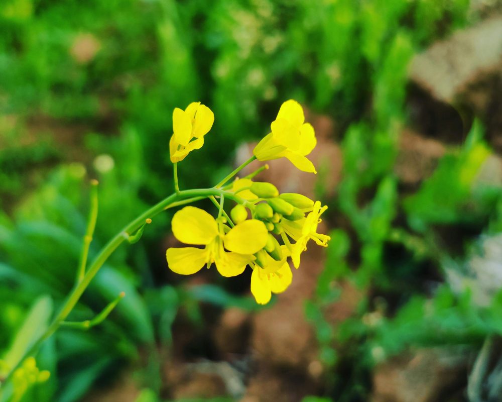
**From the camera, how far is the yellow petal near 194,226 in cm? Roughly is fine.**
11

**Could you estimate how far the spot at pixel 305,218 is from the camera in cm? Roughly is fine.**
11

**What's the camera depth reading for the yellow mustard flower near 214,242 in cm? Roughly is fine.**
11

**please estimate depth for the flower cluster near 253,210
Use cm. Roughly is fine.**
11

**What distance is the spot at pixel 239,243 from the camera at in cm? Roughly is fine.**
11

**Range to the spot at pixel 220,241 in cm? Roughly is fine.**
11

